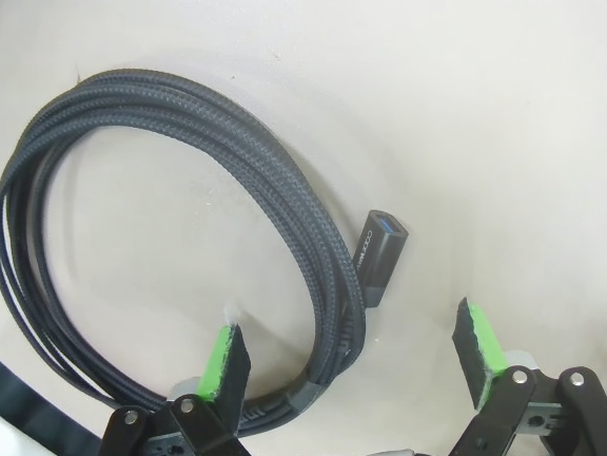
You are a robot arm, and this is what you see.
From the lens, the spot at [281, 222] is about 125 mm away.
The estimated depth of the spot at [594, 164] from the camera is 116 mm.
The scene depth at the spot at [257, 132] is 113 mm.
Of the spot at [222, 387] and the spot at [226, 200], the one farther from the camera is the spot at [226, 200].
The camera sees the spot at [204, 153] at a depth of 127 mm.
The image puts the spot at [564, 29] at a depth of 98 mm.
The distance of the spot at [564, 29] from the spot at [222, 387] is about 169 mm.
